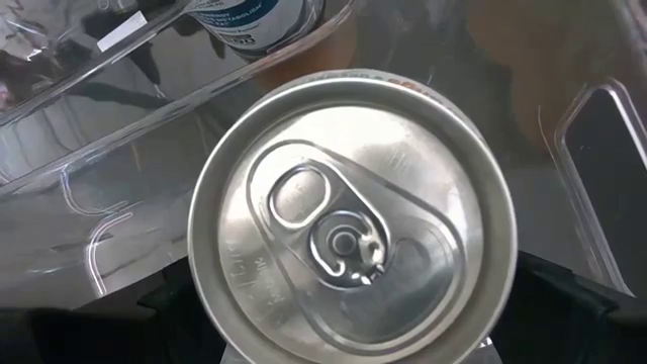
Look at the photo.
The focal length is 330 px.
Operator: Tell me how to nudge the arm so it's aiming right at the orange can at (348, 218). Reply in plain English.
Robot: 0.6 cm left and 2.6 cm up, roughly.
